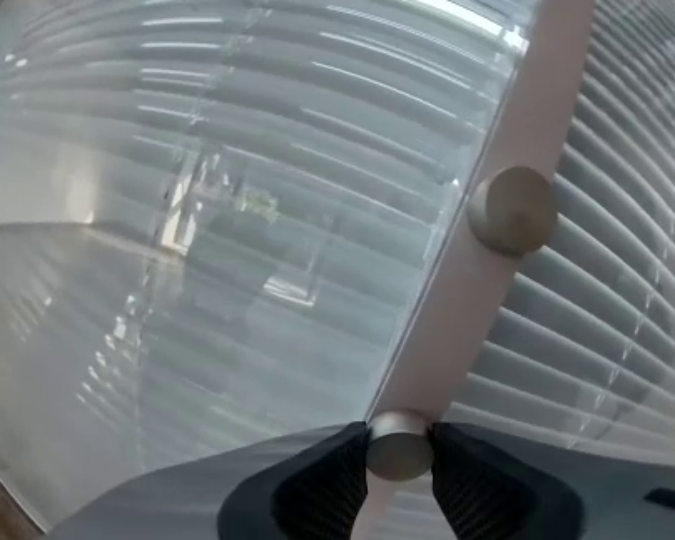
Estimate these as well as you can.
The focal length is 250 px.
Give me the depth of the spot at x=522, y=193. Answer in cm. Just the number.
7.2

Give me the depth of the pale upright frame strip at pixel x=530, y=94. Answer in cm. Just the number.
7.8

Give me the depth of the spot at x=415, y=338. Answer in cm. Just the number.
9.1

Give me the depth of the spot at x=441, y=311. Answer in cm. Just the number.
8.9

